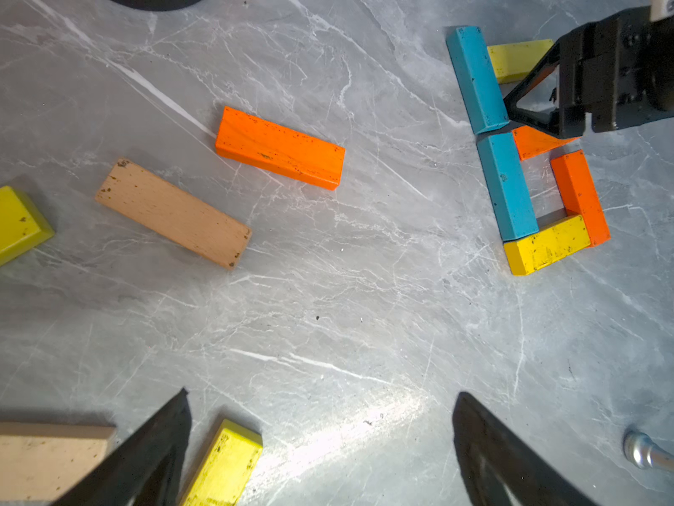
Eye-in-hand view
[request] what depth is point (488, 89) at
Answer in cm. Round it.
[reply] 26 cm
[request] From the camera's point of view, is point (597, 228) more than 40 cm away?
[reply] no
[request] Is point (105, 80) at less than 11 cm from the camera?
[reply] no
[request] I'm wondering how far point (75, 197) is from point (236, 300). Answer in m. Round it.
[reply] 0.11 m
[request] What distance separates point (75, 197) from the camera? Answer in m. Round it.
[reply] 0.17 m
